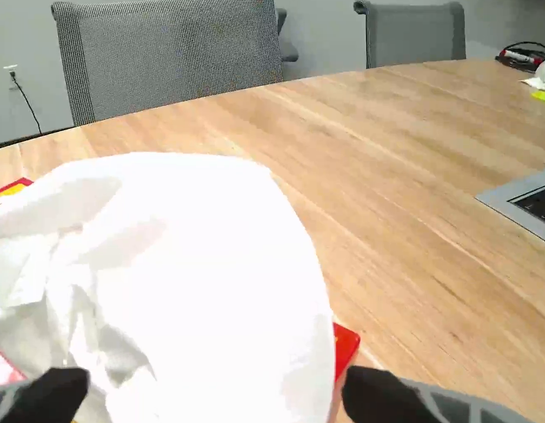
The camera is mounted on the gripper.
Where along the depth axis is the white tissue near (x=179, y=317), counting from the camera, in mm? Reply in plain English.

Looking through the camera, the white tissue near (x=179, y=317) is about 113 millimetres away.

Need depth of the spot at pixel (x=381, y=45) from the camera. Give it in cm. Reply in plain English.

Along the camera's viewing axis, the spot at pixel (x=381, y=45) is 105.9 centimetres out.

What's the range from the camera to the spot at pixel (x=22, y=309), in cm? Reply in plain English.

Seen from the camera, the spot at pixel (x=22, y=309) lies at a depth of 13.9 centimetres.

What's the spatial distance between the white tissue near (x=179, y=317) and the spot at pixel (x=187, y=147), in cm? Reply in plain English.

Straight-line distance, the white tissue near (x=179, y=317) to the spot at pixel (x=187, y=147): 48.4 centimetres.

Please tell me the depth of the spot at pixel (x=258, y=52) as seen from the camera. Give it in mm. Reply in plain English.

The spot at pixel (x=258, y=52) has a depth from the camera of 862 millimetres.

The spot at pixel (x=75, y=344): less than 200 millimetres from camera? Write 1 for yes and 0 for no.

1

